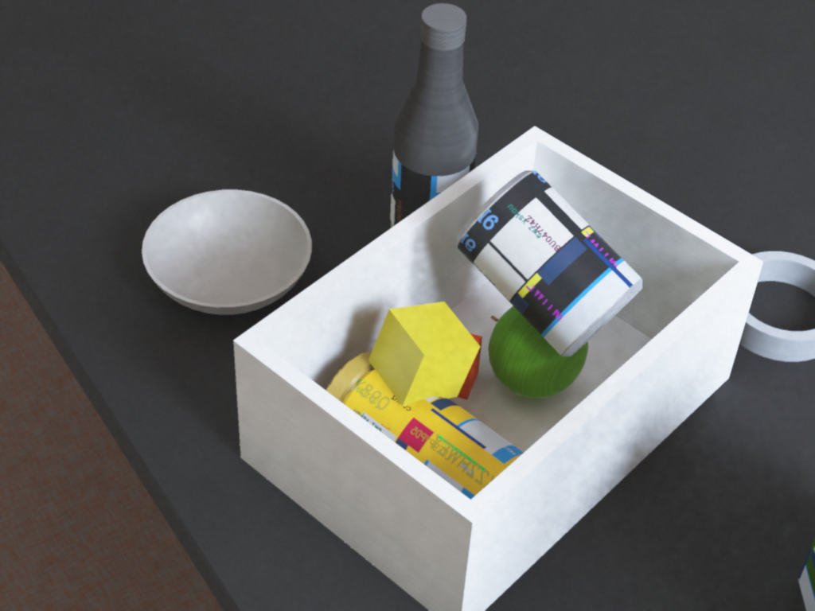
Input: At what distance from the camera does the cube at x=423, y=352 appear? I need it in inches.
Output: 37.8 in
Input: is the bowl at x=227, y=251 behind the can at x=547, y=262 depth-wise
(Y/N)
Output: Y
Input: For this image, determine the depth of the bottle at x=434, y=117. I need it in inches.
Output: 41.2 in
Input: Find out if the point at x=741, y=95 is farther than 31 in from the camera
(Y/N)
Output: Y
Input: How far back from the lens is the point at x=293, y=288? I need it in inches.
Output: 45.4 in
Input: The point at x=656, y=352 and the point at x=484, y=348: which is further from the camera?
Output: the point at x=484, y=348
